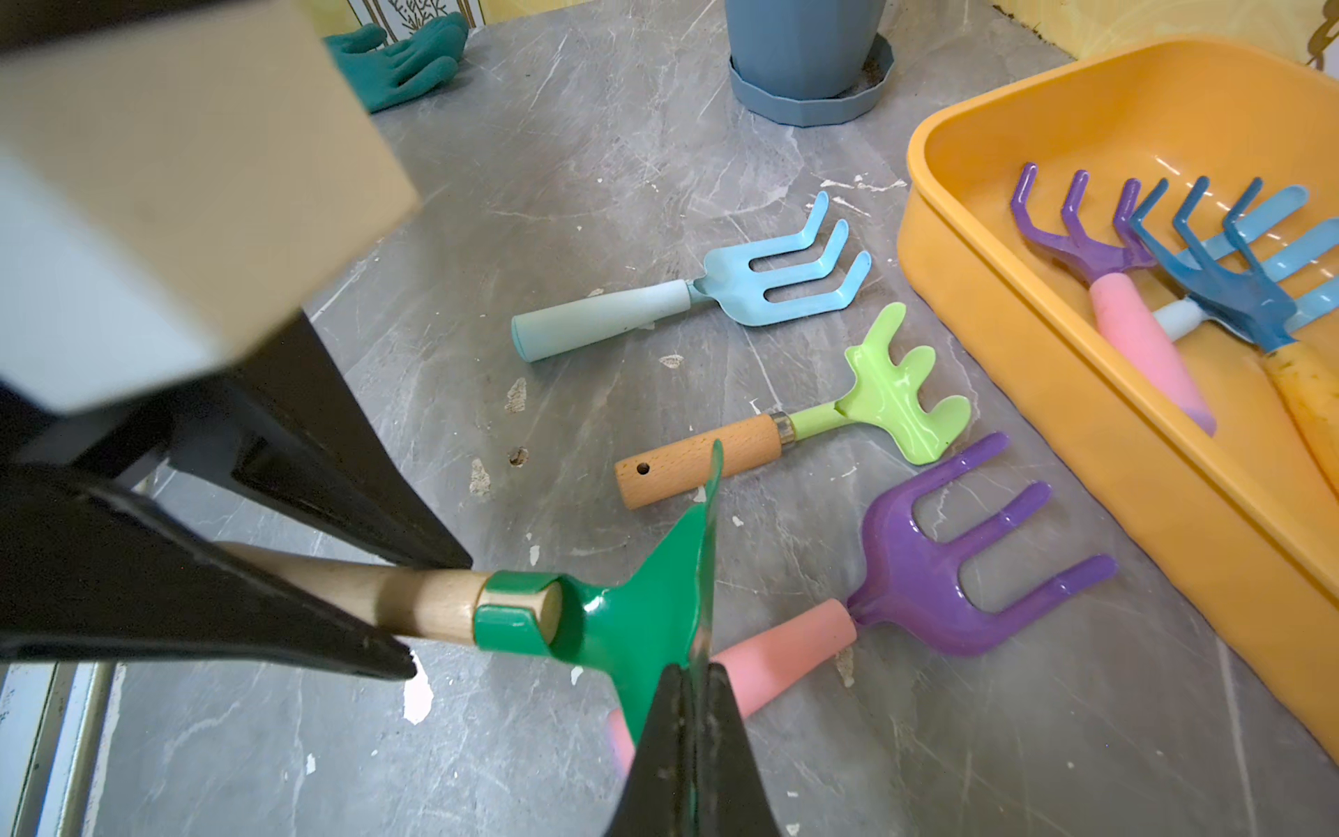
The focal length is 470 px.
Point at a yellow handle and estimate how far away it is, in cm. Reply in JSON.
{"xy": [667, 472], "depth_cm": 22.2}
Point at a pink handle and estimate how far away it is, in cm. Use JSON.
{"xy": [1127, 323], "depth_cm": 23.1}
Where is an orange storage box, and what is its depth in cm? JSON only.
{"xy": [1183, 109], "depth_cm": 29.1}
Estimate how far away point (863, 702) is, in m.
0.19
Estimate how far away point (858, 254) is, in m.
0.32
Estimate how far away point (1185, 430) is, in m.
0.17
